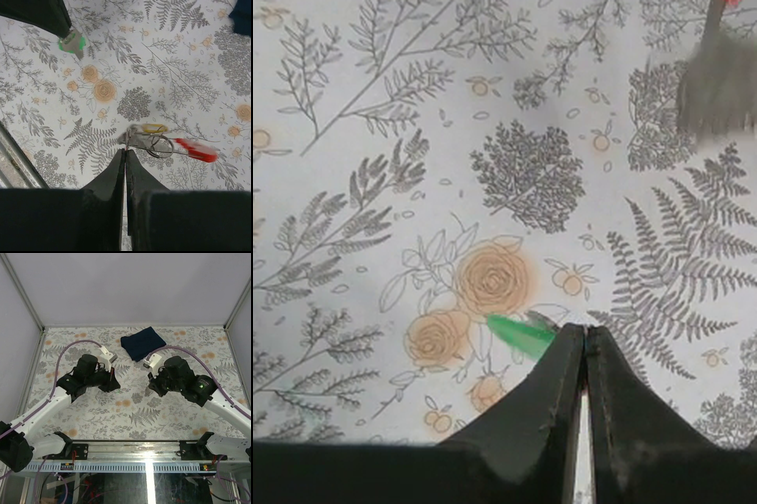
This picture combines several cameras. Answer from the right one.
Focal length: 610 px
### Say the depth of the spot at pixel (546,226). In millimeters, please. Answer in a sentence.
I'd say 327 millimeters.

### Estimate the camera's range to the green-headed key at (515,333). In millimeters, please. Tell me briefly.
Maybe 319 millimeters.

### Less than 200 millimeters from the camera: is that where the spot at pixel (266,235) is?
No.

### How far is the spot at pixel (378,25) from where the picture was taken in millimeters? Tell me briefly.
Maybe 311 millimeters.

